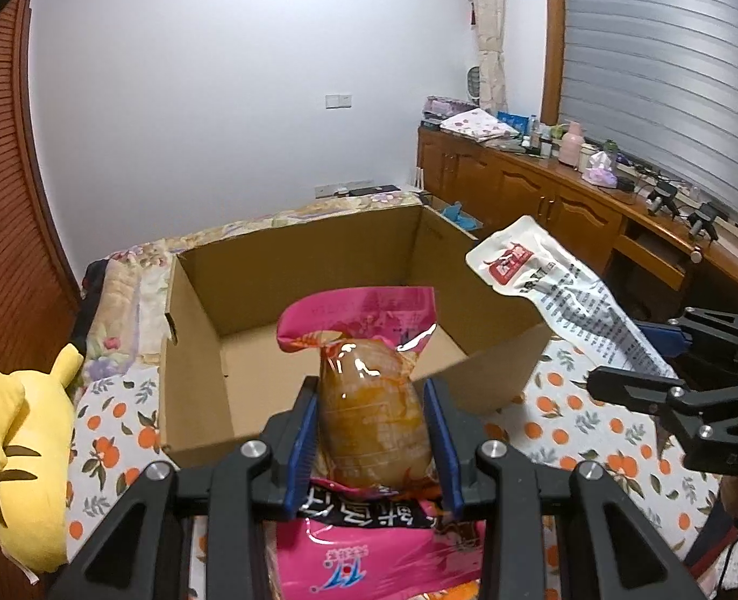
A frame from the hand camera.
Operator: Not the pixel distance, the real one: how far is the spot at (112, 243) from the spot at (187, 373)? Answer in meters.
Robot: It's about 2.117 m.
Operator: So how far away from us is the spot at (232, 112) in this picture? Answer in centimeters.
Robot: Estimated at 157.9 cm.
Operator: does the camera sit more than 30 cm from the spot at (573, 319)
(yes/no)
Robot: no
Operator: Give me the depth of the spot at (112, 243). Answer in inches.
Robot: Looks like 64.7 in.
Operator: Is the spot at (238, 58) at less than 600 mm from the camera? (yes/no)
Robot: no
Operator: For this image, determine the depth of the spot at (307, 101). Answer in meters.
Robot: Around 1.735 m.
